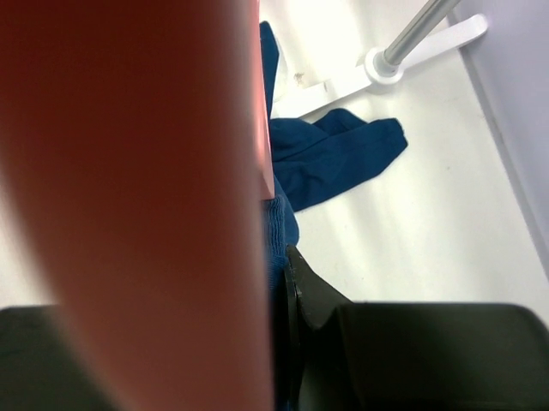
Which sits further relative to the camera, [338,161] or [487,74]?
[487,74]

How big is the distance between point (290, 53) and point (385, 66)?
0.405 ft

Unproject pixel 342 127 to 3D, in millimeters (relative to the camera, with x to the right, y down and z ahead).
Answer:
(90, -98, 427)

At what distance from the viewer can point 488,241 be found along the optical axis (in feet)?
1.543

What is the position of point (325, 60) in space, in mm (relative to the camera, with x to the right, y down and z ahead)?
(73, -193, 452)

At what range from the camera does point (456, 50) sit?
0.497 metres

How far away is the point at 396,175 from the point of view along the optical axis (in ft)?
1.487

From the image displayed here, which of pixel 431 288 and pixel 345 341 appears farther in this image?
pixel 431 288

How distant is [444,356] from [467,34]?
582 millimetres

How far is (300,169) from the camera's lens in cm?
39.9

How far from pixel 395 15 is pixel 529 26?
6.60 inches

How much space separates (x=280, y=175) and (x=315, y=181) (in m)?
0.045

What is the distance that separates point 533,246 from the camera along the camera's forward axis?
0.485m

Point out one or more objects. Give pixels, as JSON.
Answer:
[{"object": "hanger", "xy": [129, 171]}]

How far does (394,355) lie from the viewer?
3.0 cm

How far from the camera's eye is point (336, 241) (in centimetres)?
42.6

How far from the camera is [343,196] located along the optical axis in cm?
43.4

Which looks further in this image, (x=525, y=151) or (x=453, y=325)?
(x=525, y=151)
